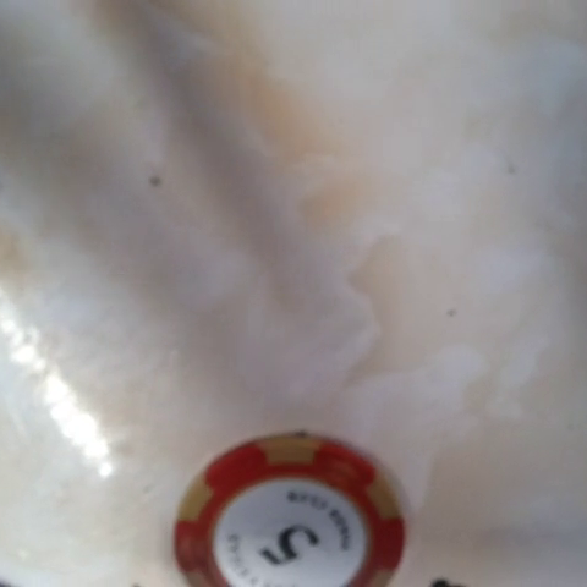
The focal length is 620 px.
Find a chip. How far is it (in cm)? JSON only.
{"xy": [291, 510], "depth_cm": 10.4}
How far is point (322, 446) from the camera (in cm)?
10.2
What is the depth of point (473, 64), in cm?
9.1
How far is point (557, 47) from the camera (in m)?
0.091
